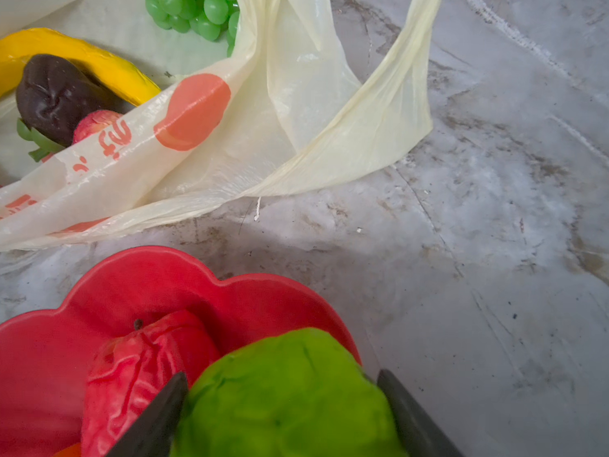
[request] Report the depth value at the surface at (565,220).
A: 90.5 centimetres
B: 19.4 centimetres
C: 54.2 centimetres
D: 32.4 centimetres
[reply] B: 19.4 centimetres
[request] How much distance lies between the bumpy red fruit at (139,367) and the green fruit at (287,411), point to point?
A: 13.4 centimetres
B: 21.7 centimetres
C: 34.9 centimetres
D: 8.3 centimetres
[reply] D: 8.3 centimetres
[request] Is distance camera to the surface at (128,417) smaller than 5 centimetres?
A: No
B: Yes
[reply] A: No
